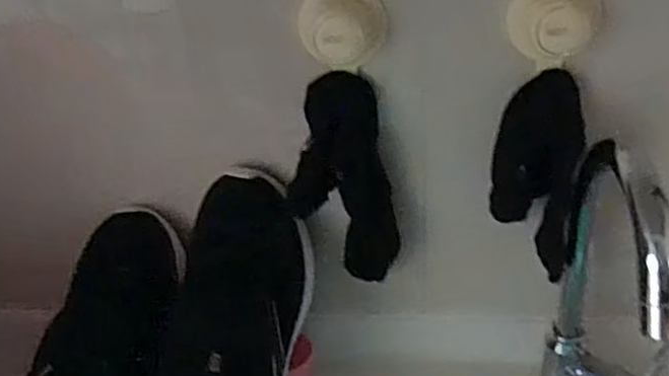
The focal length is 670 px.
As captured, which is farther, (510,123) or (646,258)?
(510,123)

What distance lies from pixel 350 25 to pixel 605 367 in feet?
1.218

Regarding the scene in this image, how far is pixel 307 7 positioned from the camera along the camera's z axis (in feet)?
1.686

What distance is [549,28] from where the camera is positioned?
1.542ft

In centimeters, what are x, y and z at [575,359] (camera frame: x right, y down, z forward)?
(21.8, 15.6, 59.6)

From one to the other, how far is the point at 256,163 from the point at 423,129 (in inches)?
5.87

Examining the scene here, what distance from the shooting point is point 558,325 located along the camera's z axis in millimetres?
600

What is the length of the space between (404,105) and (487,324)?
0.234 metres

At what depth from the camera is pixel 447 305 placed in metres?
0.642

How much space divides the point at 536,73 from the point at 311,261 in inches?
10.08

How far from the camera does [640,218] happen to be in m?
0.389

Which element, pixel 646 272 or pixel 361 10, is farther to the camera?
pixel 361 10

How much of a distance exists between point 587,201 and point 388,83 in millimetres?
187

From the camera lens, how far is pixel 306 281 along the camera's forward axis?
60.4 centimetres

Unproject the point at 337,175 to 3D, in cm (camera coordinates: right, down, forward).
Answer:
(0.3, -1.0, 56.2)

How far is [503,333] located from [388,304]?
11.4cm

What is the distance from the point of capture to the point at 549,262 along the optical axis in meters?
0.569

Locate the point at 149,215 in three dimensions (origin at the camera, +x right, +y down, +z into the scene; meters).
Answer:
(-0.170, 0.025, 0.623)

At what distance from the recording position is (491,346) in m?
0.643

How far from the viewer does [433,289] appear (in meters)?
0.638

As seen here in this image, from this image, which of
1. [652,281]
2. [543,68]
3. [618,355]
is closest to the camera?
[652,281]

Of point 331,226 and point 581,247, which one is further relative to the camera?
point 331,226

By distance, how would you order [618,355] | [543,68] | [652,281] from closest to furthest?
1. [652,281]
2. [543,68]
3. [618,355]
